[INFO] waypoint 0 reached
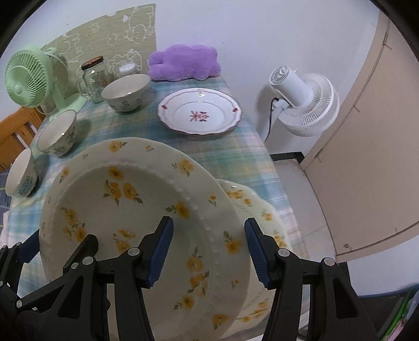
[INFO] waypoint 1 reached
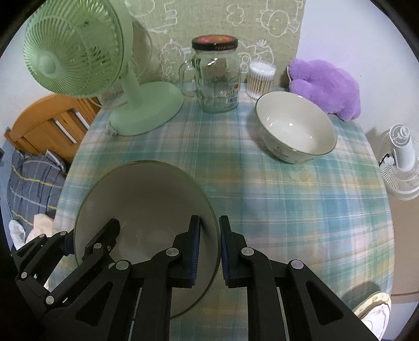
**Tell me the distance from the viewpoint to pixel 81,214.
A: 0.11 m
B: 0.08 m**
A

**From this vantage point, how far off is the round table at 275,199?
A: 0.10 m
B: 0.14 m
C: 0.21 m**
C

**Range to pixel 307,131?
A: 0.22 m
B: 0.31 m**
A

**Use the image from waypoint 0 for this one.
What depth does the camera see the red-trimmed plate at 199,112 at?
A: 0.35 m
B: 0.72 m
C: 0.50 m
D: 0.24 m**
A

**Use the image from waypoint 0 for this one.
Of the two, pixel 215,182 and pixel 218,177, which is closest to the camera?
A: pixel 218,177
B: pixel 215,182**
B

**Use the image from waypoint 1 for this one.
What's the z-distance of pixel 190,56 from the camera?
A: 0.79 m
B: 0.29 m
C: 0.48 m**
B

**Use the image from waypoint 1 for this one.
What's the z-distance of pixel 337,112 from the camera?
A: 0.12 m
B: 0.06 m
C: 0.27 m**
C

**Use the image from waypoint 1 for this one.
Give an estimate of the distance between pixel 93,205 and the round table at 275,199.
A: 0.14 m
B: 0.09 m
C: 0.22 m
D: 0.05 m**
C

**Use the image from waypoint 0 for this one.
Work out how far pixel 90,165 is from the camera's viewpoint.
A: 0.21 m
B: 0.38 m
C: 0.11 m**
C

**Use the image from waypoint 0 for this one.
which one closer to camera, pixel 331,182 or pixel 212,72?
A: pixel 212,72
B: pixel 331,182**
A

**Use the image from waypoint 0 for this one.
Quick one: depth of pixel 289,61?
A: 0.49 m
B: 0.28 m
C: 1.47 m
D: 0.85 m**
A

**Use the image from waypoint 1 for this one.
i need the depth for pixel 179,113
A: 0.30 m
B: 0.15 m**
A

